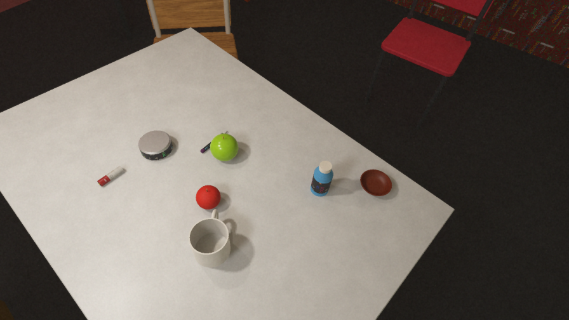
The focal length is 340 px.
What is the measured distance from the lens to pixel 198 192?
0.816 m

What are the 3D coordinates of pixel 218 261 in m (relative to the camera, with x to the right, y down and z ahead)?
(-0.145, 0.223, 0.743)

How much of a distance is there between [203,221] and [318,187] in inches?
11.53

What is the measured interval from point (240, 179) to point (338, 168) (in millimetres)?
273

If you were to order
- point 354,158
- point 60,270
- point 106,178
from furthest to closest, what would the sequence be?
point 354,158 > point 106,178 > point 60,270

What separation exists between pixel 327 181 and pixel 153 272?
444 mm

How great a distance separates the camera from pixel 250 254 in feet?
2.566

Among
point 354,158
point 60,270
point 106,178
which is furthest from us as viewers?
point 354,158

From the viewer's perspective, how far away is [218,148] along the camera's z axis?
2.905ft

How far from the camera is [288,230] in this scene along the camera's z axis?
2.704 feet

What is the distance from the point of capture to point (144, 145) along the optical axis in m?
0.907

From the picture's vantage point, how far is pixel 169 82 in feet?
3.648

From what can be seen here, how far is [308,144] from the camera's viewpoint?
0.994 m

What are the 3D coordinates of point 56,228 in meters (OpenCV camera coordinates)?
(-0.527, 0.158, 0.788)

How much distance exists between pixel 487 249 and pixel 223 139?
1.560 m

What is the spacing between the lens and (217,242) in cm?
79.0

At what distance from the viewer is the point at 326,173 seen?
81.9 cm

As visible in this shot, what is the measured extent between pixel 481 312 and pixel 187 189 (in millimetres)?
1472

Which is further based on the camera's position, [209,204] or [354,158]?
[354,158]

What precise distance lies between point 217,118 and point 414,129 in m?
1.600

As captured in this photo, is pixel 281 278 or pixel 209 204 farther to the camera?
pixel 209 204

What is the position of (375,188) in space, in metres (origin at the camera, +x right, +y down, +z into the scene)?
(0.244, 0.077, 0.911)
